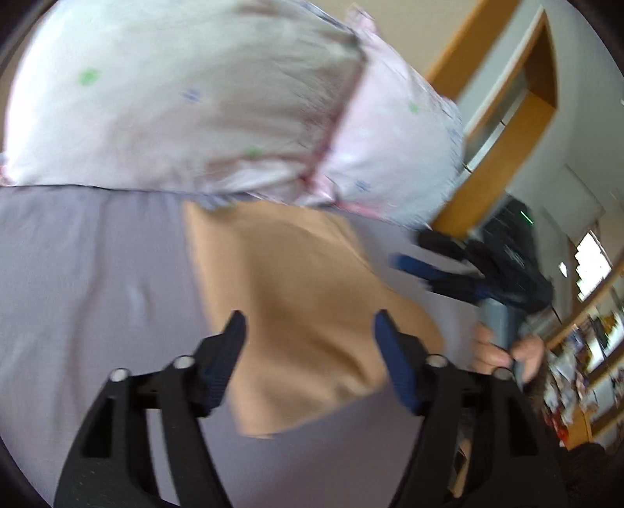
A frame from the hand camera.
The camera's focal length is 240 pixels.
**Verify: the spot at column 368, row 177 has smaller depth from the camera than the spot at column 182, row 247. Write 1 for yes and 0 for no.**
0

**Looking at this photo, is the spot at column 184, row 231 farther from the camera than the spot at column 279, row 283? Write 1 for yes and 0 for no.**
1

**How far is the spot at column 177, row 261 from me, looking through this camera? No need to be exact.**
In camera coordinates, the spot at column 177, row 261 has a depth of 20 cm.

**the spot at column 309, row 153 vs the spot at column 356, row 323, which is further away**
Between the spot at column 309, row 153 and the spot at column 356, row 323, the one lying at greater depth is the spot at column 309, row 153.

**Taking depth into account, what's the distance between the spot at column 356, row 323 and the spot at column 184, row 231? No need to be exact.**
The vector from the spot at column 356, row 323 to the spot at column 184, row 231 has a length of 20 cm.

